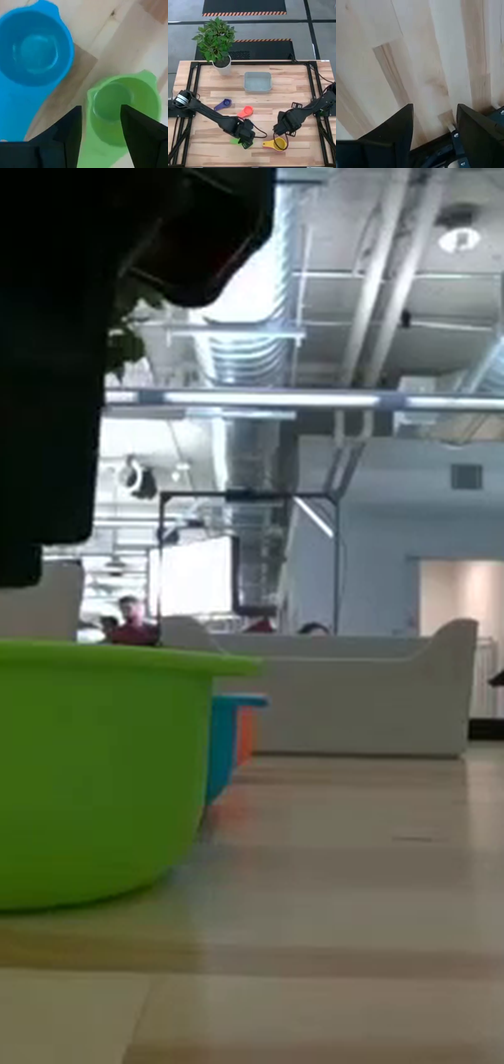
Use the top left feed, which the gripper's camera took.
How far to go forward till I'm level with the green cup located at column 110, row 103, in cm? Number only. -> 5.6
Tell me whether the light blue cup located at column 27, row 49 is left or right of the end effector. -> left
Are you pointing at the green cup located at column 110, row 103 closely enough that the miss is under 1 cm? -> No.
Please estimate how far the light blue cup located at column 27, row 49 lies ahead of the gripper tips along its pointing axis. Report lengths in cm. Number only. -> 5.4
